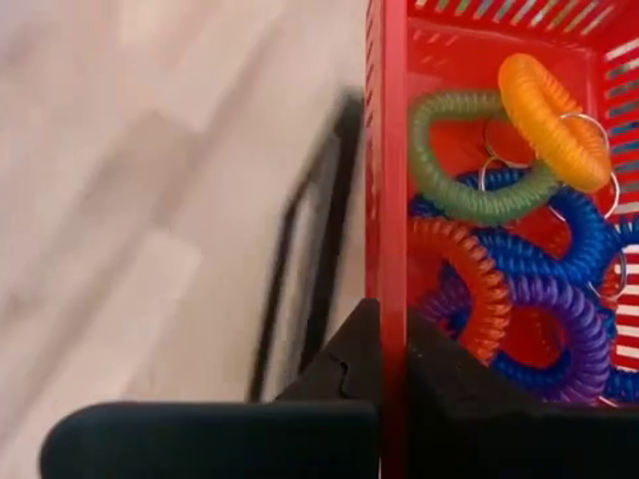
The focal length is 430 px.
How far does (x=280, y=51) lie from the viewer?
36.8 centimetres

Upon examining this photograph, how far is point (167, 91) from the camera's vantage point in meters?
0.34

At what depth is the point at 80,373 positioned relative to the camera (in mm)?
290

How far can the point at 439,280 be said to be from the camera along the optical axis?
160mm

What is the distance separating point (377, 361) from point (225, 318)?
26.4 centimetres

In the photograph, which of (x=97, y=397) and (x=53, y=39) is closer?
(x=97, y=397)

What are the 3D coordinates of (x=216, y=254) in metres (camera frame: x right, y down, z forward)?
(-0.076, 0.011, 0.326)

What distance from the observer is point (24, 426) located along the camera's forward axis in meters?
0.28

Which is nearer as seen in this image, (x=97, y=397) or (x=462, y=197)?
(x=462, y=197)

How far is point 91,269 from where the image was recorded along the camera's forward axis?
0.30 meters

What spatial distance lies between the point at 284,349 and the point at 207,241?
9.9 centimetres

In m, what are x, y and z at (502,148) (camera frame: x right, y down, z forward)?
(0.085, -0.042, 0.194)

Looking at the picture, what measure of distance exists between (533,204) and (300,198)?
21.0cm

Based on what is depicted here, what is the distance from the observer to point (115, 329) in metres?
0.30

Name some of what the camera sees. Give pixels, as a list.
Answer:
- red basket [384,268]

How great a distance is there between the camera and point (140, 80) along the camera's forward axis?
1.091 feet

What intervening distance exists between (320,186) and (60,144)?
7.43 inches
